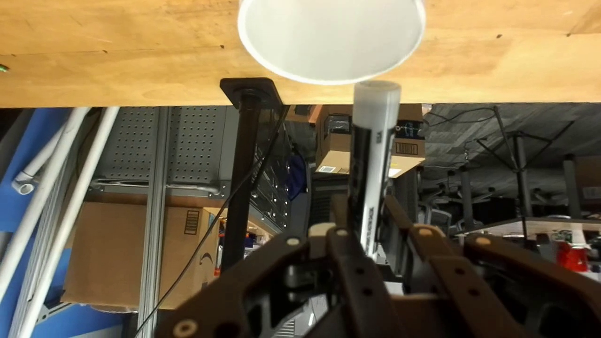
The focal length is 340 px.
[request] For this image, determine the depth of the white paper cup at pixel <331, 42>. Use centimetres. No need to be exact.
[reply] about 21 cm
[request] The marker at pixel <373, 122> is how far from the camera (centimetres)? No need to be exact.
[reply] about 13 cm
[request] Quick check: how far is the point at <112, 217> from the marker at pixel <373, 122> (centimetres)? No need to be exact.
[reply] about 120 cm
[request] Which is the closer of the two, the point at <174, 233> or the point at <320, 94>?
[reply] the point at <320, 94>
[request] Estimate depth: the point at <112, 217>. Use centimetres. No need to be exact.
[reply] about 112 cm
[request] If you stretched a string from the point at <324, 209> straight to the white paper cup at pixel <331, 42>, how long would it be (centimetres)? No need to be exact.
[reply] about 214 cm
